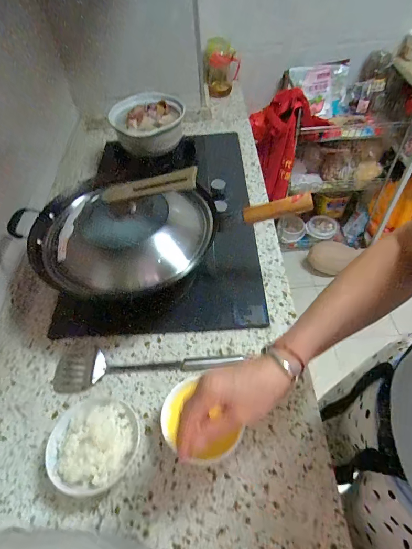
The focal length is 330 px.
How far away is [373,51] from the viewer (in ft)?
4.17

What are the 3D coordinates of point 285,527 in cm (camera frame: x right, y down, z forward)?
(11.0, 34.9, 45.4)

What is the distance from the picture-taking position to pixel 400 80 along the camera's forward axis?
1.28 metres

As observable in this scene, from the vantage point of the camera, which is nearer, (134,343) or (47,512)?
(47,512)

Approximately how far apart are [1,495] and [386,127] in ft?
5.22

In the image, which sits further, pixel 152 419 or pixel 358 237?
pixel 358 237

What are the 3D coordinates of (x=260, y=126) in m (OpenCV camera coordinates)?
(0.214, -0.585, 1.298)

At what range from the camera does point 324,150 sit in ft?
4.58

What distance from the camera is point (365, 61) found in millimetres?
1326

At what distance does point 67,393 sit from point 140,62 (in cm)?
116.6

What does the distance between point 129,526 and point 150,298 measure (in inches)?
13.69

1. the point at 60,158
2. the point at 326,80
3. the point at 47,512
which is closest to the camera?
the point at 47,512

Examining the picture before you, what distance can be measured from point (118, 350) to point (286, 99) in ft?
3.39

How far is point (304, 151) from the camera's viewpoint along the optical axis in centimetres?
138.4

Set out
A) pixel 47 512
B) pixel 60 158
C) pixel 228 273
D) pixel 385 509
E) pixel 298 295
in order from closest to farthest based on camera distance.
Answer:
pixel 385 509, pixel 47 512, pixel 228 273, pixel 60 158, pixel 298 295

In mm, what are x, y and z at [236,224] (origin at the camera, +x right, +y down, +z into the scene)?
(73, -120, 786)

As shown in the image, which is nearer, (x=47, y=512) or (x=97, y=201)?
(x=47, y=512)

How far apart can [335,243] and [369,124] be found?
0.56 meters

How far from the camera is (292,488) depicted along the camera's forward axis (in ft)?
1.58

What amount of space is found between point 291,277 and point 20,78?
135.4 centimetres

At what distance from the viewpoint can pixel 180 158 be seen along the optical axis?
88.5cm

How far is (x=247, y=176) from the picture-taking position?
3.069ft

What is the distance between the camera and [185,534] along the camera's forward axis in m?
0.46
